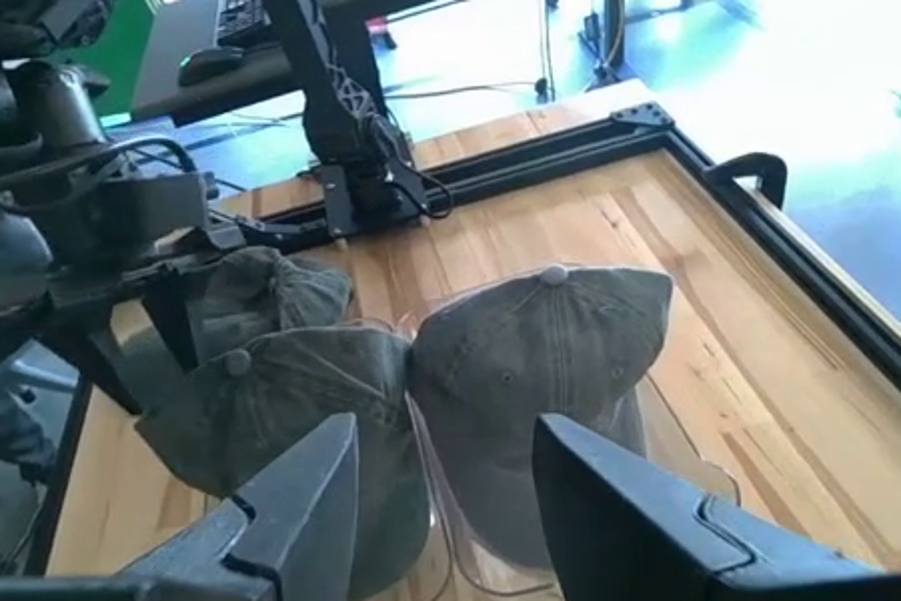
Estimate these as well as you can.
[request] How far must you still advance to be level with the hat seen at column 545, row 345 (inches)? Answer in JSON.
[reply] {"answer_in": 11}
[request] How much lateral travel brings the tool tip in line with the hat seen at column 545, row 345 (inches)? Answer in JSON. Count right as positive.
[reply] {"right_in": 3}
